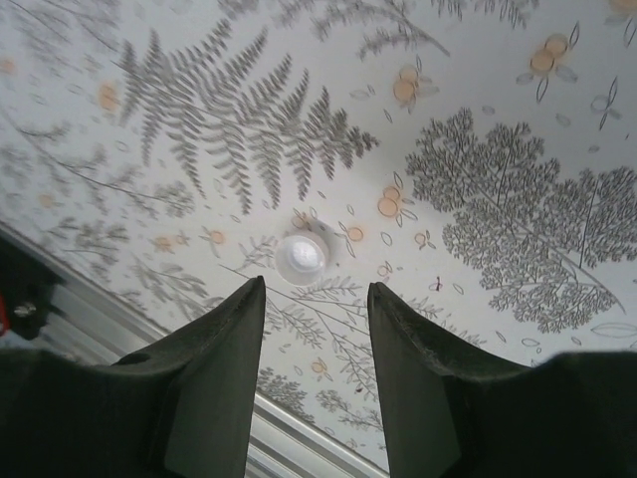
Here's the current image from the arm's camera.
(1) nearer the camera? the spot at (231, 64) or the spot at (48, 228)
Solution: the spot at (231, 64)
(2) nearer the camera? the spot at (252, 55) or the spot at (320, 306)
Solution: the spot at (252, 55)
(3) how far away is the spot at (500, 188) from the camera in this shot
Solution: 19.5 cm
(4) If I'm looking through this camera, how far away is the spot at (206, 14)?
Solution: 20.8 cm
